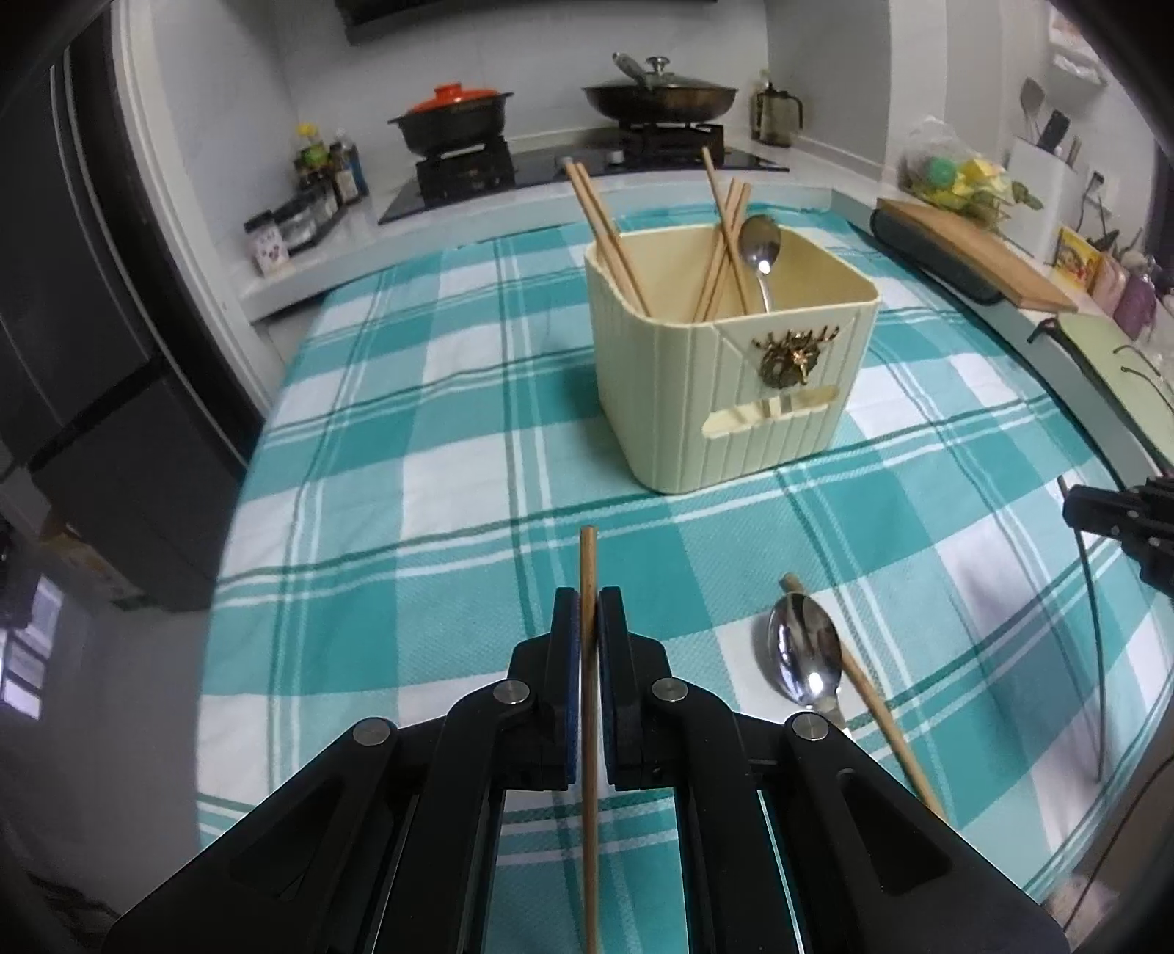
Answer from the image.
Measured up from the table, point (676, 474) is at 2.0 cm.
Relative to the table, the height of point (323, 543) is 0.0 cm.
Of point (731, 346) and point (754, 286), point (754, 286) is lower.
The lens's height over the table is 22.9 cm.
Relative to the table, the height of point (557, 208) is 3.5 cm.
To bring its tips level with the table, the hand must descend 10.5 cm.
